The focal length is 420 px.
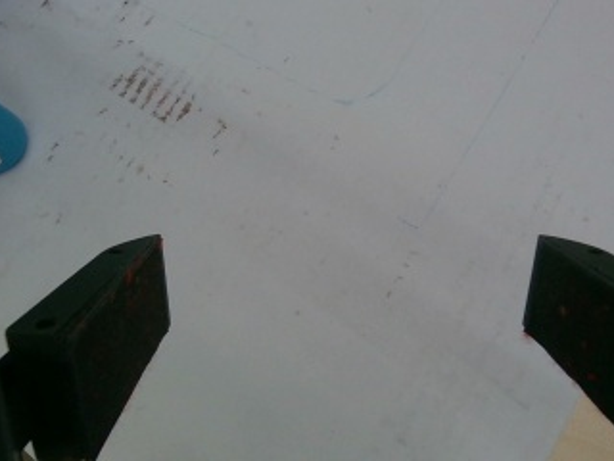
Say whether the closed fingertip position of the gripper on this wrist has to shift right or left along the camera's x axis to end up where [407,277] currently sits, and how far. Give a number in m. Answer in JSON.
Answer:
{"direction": "right", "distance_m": 0.060}

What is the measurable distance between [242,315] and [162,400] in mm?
77

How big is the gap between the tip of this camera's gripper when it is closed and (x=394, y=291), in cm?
18.0

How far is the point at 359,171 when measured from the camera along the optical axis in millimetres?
310

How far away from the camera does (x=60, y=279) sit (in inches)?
12.30

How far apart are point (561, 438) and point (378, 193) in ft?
0.620

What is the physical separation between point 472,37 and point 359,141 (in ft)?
0.419

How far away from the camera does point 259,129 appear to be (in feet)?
1.082

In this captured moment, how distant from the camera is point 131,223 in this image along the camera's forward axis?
12.56 inches

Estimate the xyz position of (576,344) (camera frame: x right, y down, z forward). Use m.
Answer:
(0.053, 0.023, 0.082)

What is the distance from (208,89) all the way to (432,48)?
18.5 cm

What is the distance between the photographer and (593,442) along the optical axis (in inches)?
9.58

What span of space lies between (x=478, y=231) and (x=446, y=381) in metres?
0.102

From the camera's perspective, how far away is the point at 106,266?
8.0 cm

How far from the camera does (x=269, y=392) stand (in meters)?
0.272

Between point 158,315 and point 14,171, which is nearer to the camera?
point 158,315

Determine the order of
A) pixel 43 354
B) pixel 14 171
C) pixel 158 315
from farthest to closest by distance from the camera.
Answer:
pixel 14 171 → pixel 158 315 → pixel 43 354

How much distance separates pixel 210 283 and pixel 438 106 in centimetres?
21.6

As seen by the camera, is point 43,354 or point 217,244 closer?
point 43,354

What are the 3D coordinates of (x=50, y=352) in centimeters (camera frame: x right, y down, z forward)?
(-3.7, 1.8, 6.0)

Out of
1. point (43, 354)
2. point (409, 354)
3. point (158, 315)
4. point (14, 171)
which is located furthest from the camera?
point (14, 171)

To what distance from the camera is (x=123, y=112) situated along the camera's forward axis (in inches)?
13.72

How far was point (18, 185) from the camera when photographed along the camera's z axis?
34.0 cm

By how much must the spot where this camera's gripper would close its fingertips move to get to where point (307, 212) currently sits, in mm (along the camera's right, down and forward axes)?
(-8, -20, 193)

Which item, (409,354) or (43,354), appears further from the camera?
(409,354)

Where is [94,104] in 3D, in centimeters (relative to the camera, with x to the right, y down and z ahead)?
(-18.1, -10.7, 35.4)

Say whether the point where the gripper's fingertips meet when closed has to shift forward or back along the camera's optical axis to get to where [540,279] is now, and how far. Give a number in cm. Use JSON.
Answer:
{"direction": "back", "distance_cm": 2.1}
